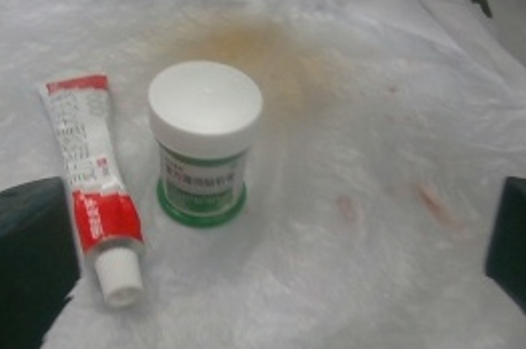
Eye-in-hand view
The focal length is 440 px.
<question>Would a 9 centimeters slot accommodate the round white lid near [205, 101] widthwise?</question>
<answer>yes</answer>
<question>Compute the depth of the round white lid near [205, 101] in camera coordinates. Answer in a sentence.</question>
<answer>The depth is 15 centimeters.</answer>
